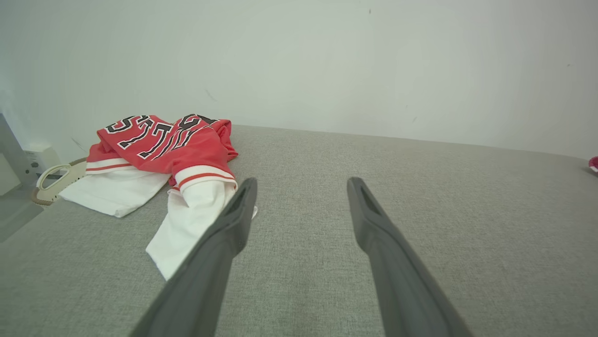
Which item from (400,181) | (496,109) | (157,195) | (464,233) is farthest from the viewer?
(496,109)

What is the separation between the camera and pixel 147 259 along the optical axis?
0.19 metres

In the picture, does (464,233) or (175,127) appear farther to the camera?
(175,127)

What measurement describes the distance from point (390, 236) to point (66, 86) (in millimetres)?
888

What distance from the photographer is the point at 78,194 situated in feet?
0.82

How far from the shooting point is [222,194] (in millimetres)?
216

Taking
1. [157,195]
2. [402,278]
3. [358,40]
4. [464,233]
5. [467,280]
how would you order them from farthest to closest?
[358,40], [157,195], [464,233], [467,280], [402,278]

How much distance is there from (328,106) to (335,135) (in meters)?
0.20

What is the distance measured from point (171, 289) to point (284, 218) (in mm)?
173

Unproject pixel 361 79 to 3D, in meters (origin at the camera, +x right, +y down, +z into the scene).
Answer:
(0.158, -0.250, 0.568)

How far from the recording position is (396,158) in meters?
0.35

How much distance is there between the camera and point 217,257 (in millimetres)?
68

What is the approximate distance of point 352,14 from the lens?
504 mm

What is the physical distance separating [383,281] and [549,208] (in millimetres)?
348

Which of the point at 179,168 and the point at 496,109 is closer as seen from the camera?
the point at 179,168

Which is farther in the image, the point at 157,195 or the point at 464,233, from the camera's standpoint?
the point at 157,195

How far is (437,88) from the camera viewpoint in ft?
1.87

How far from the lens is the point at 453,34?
0.51 m

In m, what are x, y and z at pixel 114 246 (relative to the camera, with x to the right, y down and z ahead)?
(-0.166, 0.062, 0.195)

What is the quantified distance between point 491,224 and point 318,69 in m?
0.48

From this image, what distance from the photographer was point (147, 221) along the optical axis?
0.717 ft

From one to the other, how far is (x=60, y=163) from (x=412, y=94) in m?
1.08

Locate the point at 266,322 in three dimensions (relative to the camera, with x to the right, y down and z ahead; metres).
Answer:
(-0.023, 0.102, 0.156)
